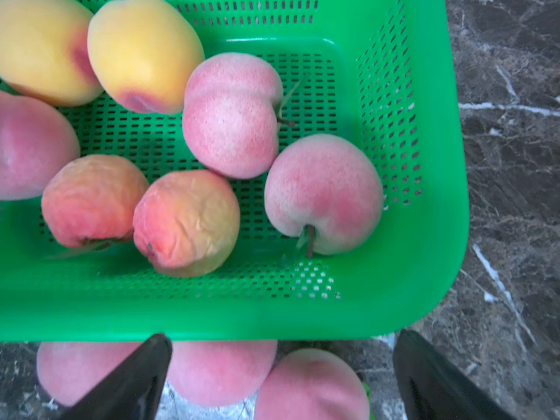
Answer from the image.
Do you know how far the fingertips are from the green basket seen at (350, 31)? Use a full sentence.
The straight-line distance between the gripper tips and the green basket seen at (350, 31) is 0.24 m.
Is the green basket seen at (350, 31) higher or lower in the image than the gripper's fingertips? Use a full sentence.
In the image, the green basket seen at (350, 31) appears higher than the gripper's fingertips.
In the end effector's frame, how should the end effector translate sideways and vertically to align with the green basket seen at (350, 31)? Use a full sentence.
To center the green basket seen at (350, 31) on the tool axis, the gripper moves 0.06 m right and 0.11 m up.
